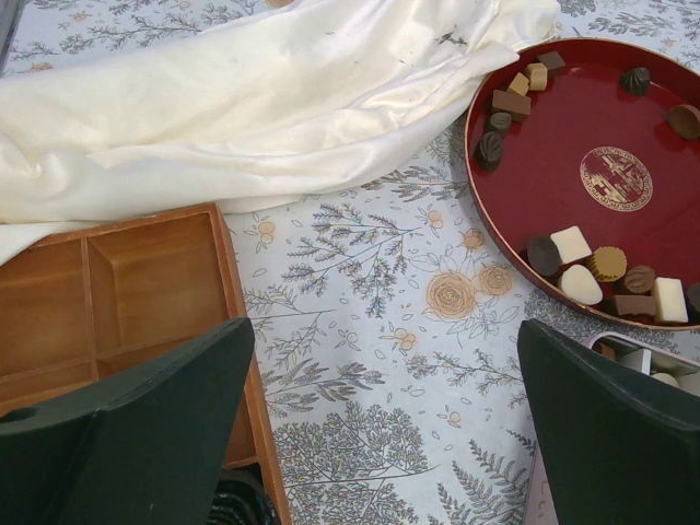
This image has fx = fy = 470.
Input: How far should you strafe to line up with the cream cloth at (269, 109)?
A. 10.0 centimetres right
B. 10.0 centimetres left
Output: B.
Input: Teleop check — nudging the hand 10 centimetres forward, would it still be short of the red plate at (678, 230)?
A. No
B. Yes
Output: B.
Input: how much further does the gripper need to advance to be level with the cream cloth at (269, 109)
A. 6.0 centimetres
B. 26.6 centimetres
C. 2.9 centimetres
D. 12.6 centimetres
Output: B.
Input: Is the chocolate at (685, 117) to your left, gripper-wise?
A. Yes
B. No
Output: B.
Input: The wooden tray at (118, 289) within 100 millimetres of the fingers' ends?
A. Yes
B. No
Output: B.
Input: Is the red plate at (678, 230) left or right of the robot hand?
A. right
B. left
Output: A.
